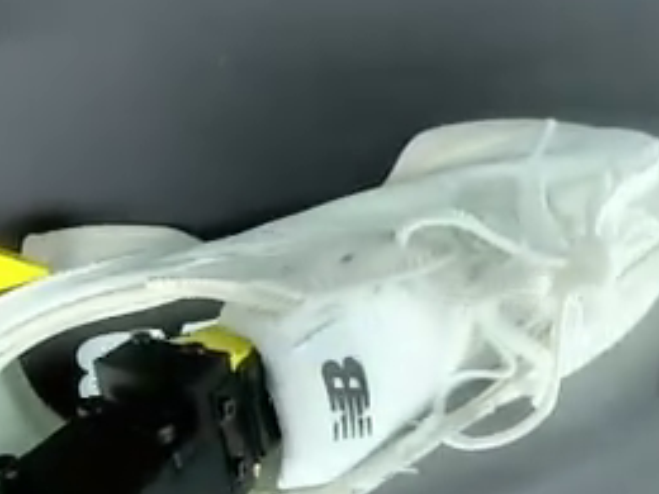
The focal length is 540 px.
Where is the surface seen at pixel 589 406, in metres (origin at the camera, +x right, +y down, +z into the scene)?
(0.129, 0.091, 0.253)

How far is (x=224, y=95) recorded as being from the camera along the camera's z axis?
0.649ft

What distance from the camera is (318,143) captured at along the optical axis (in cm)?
20.6

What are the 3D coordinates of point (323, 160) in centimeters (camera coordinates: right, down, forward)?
(-0.3, -3.3, 20.7)

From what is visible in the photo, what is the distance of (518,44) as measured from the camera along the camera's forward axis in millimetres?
203

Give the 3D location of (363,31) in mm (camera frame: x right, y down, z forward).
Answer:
(11, -83, 196)

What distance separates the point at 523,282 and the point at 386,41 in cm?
11.3

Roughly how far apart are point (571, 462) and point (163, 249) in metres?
0.231

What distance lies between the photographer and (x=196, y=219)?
0.208 meters

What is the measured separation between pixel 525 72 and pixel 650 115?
0.072 metres

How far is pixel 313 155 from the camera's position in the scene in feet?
0.678

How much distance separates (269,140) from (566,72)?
13.1cm

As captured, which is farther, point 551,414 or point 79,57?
point 551,414

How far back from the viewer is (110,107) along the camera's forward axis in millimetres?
194

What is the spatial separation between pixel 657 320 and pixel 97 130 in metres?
0.281

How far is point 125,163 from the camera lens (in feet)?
0.657

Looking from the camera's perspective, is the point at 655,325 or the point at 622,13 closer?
the point at 622,13

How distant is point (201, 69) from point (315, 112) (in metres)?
0.048

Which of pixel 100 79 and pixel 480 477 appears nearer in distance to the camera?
pixel 100 79

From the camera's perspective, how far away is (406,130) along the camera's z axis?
0.682ft

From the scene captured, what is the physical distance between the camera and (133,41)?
18.9 centimetres
